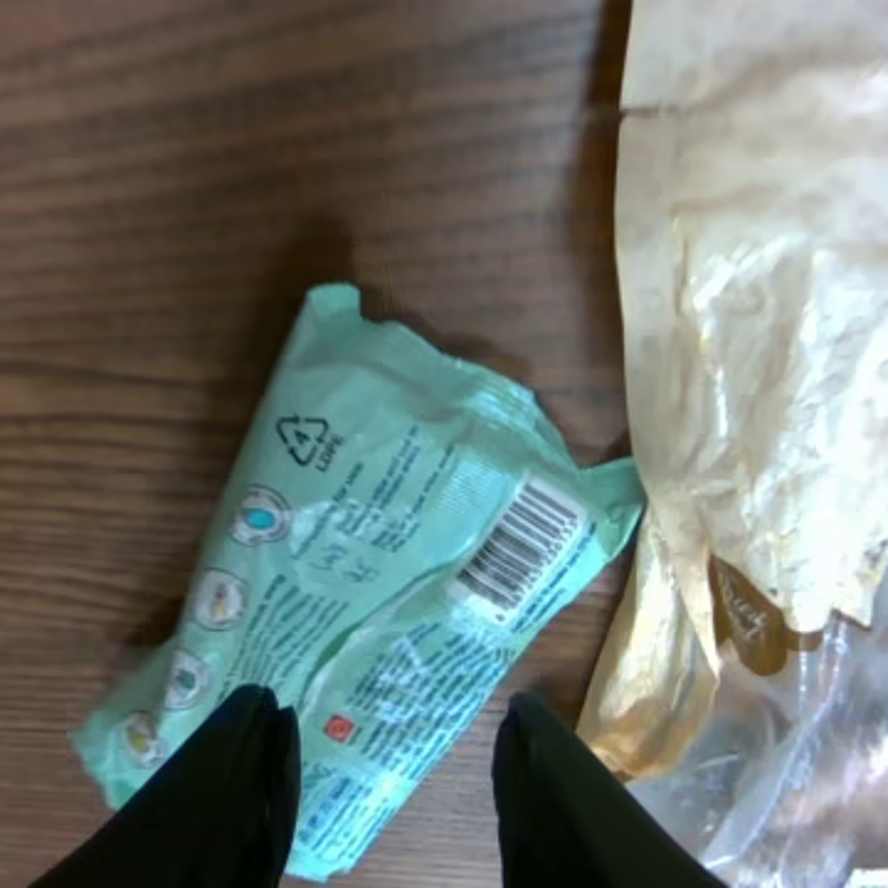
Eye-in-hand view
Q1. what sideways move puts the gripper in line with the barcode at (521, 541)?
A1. Right: 1.0 inches.

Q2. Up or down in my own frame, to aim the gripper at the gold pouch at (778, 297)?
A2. Up.

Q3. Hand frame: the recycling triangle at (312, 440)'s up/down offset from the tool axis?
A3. Up: 0.4 inches.

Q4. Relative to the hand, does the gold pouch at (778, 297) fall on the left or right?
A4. Right.

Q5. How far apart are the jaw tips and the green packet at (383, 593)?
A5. About 2.0 inches.

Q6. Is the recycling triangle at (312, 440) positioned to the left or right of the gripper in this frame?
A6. Left.

